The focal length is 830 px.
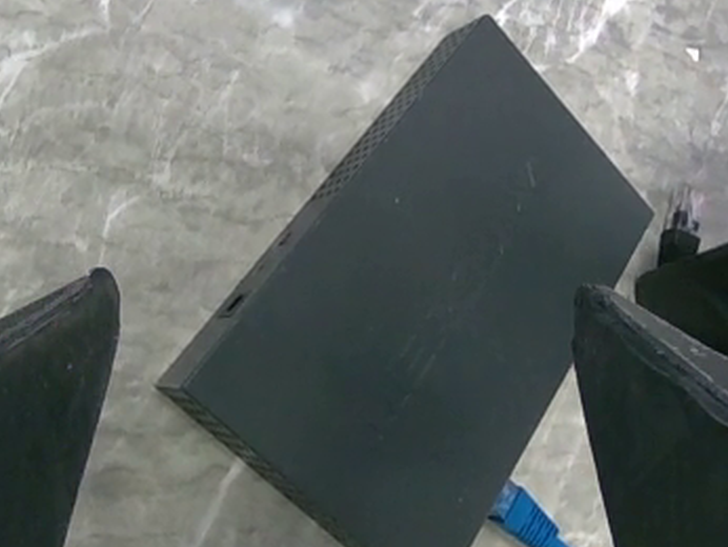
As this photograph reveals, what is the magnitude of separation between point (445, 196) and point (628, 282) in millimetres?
110

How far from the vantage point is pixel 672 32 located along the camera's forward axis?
14.02 inches

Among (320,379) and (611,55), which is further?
(611,55)

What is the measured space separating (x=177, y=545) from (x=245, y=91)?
0.133 m

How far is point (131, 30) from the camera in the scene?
9.33 inches

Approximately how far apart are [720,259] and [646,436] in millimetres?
190

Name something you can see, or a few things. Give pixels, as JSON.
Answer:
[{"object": "blue cable", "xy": [546, 535]}]

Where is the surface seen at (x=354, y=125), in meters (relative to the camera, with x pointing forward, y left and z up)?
(0.272, 0.003, 0.050)

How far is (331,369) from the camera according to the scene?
23.2 centimetres

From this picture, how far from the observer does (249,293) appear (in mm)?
227

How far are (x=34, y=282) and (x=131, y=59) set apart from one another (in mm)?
69

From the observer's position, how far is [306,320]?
0.229 meters

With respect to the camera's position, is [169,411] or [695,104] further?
[695,104]

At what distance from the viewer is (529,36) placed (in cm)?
31.4

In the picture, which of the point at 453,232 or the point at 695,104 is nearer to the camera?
the point at 453,232

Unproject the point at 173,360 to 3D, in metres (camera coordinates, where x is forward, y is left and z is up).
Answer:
(0.236, 0.054, -0.024)

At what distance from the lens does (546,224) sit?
0.276 meters

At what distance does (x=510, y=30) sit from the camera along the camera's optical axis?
0.310 m
